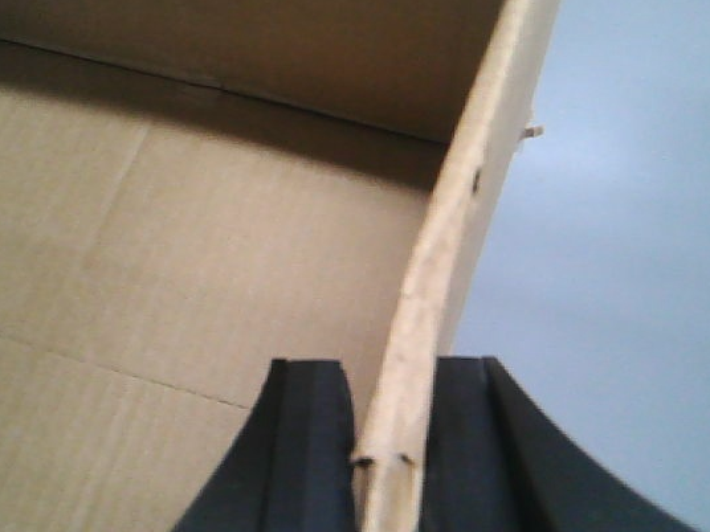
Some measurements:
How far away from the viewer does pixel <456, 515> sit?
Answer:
About 7.9 cm
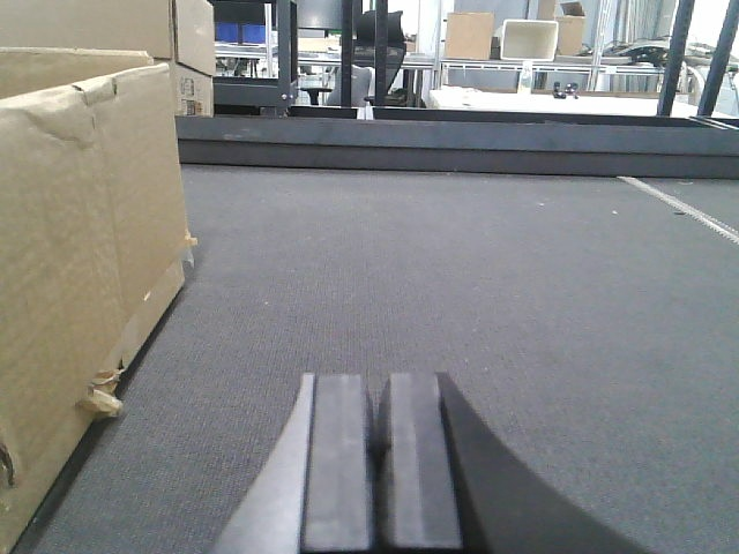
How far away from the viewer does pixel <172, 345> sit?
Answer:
About 43.7 cm
